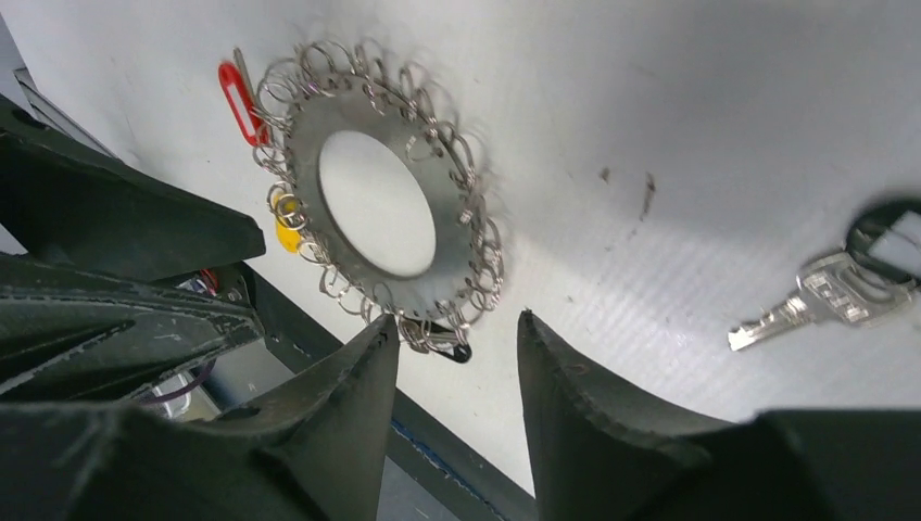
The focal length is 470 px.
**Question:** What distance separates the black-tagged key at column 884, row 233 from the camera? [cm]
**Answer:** That's 12.4 cm.

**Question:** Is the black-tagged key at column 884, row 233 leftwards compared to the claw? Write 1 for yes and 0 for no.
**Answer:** 0

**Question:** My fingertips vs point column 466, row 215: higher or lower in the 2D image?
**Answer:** The fingertips are lower in the 2D image.

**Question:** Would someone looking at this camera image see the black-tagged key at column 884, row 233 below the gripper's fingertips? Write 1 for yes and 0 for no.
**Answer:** 0.

